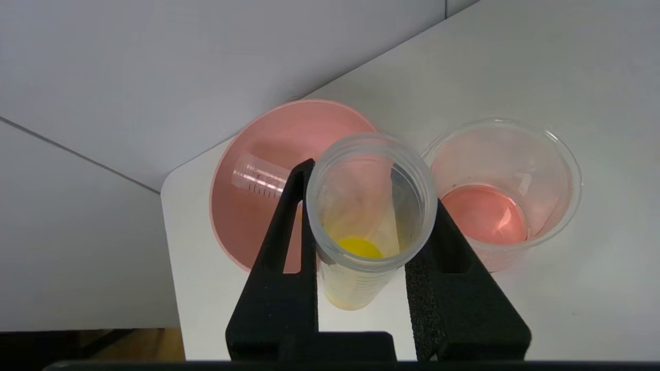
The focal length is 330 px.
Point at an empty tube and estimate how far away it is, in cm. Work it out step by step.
Pixel: (258, 178)
Opposite edges: (253, 192), (265, 161)
Span in pixels = sqrt((265 - 253)^2 + (192 - 161)^2) = 33 px
Real span: about 2.9 cm
Depth = focal length * real span / span in pixels = 330 * 2.9 / 33 = 29.0 cm
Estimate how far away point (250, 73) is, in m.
0.33
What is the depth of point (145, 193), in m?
0.41
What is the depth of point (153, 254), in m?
0.54
